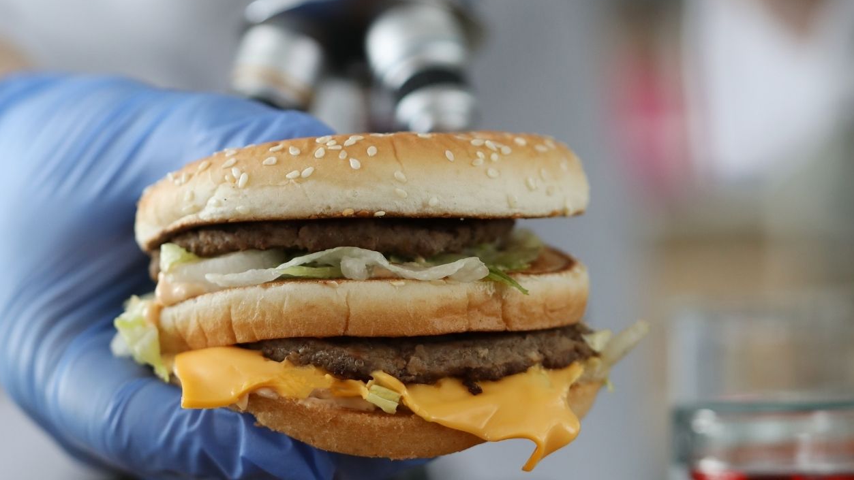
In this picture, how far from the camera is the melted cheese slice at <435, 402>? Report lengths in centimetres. 27.2
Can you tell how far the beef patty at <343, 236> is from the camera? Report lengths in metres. 0.280
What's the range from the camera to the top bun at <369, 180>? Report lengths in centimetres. 26.7
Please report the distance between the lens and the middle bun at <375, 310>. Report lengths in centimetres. 27.0
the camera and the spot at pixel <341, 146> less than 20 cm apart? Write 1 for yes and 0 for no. 0
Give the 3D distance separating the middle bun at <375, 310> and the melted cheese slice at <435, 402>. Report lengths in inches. 1.0
